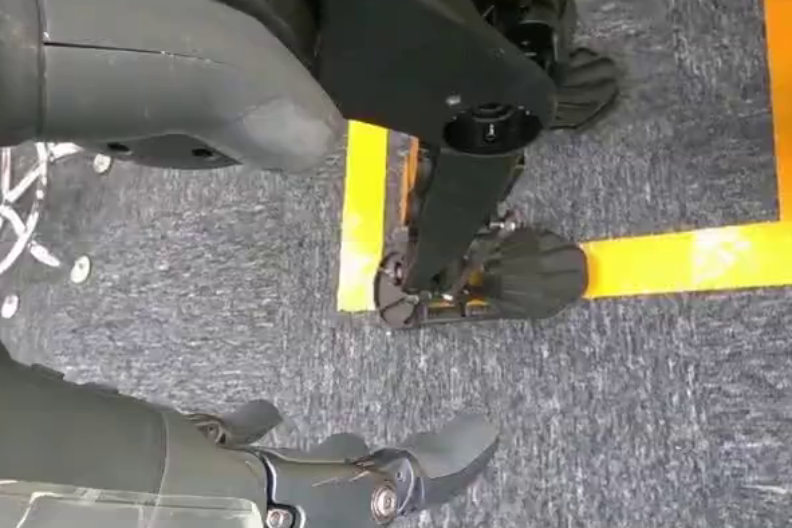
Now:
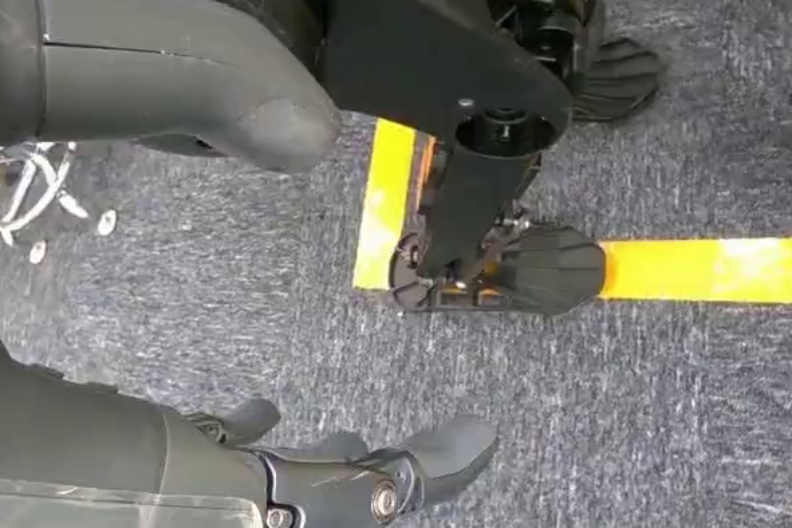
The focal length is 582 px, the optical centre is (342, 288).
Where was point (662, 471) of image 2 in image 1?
[667, 463]
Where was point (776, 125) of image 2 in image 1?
[733, 118]
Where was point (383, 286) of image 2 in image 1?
[369, 307]
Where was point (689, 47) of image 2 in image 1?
[642, 52]
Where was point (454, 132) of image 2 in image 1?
[442, 133]
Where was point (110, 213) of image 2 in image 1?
[83, 260]
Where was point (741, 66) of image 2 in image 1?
[694, 65]
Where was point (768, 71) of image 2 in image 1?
[719, 68]
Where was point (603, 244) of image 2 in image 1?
[583, 245]
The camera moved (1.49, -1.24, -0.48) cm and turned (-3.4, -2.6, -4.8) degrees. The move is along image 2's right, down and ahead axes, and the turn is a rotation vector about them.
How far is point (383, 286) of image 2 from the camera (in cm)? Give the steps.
Same point in image 1: (369, 307)
Lens distortion: small
Without the rotation = (369, 307) rotated by (3.4, 2.6, 4.8) degrees = (395, 276)
Disparity in x = 395 - 383 = 12 px
Pixels from centre = 395 - 342 = 53 px
Depth = (focal length * move right - pixels from centre * move ahead) / disparity = (582 * 1.49 - 53 * (-0.48)) / 12 = (867.18 - (-25.44)) / 12 = 892.62 / 12 = 74.4 cm
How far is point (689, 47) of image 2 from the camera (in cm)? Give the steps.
Same point in image 1: (642, 52)
Lens distortion: small
Without the rotation = (642, 52) rotated by (3.4, 2.6, 4.8) degrees = (706, 33)
Disparity in x = 706 - 689 = 17 px
Pixels from centre = 706 - 342 = 364 px
Depth = (focal length * move right - pixels from centre * move ahead) / disparity = (582 * 1.49 - 364 * (-0.48)) / 17 = (867.18 - (-174.72)) / 17 = 1041.9 / 17 = 61.3 cm
